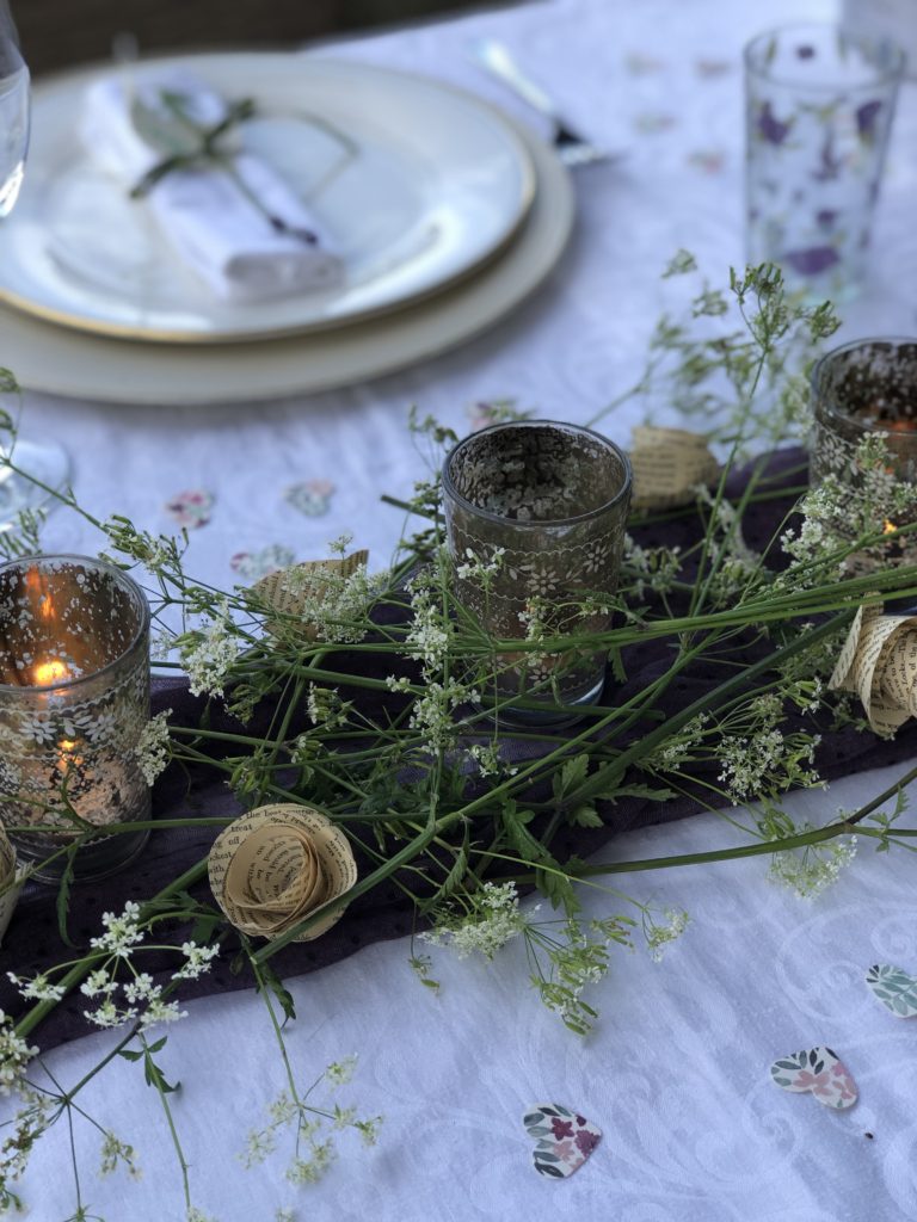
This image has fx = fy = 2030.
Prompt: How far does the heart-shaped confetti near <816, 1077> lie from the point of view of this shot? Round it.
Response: 60 centimeters

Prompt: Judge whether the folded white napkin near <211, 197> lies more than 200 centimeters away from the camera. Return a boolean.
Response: False

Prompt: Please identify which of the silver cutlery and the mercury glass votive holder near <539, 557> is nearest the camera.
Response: The mercury glass votive holder

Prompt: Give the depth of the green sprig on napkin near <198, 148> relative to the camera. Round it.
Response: 93 centimeters

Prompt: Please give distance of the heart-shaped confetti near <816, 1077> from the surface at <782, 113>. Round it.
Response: 43 centimeters

